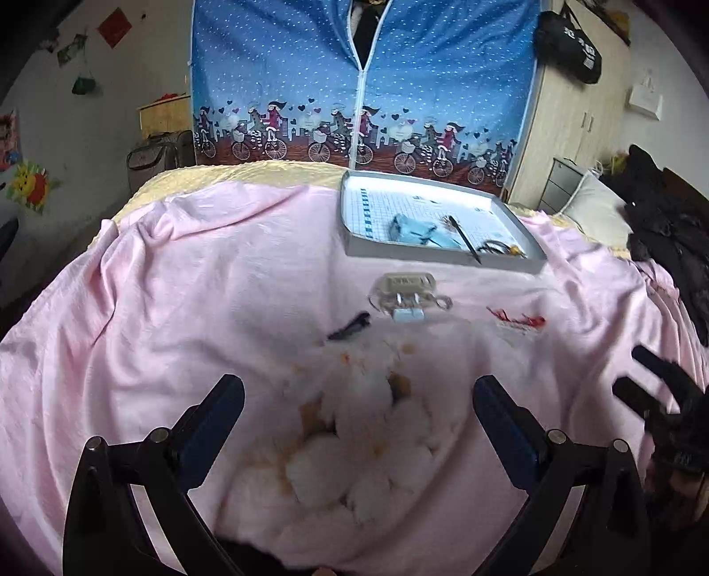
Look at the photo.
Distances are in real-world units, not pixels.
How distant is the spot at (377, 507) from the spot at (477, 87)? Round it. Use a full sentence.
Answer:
The direct distance between the spot at (477, 87) and the spot at (377, 507) works out to 129 centimeters.
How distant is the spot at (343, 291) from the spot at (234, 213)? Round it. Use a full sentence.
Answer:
The direct distance between the spot at (234, 213) and the spot at (343, 291) works out to 20 centimeters.
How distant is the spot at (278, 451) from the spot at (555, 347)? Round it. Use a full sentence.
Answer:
The direct distance between the spot at (555, 347) and the spot at (278, 451) works out to 32 centimeters.
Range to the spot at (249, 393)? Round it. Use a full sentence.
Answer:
The spot at (249, 393) sits 15 centimeters from the camera.
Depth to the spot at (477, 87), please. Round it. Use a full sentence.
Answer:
The z-distance from the camera to the spot at (477, 87) is 78 centimeters.
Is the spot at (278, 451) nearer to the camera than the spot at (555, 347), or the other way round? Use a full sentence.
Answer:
Measured from the camera, the closer of the spot at (555, 347) and the spot at (278, 451) is the spot at (278, 451).
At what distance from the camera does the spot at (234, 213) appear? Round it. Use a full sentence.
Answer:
In this image, the depth of the spot at (234, 213) is roughly 34 centimeters.
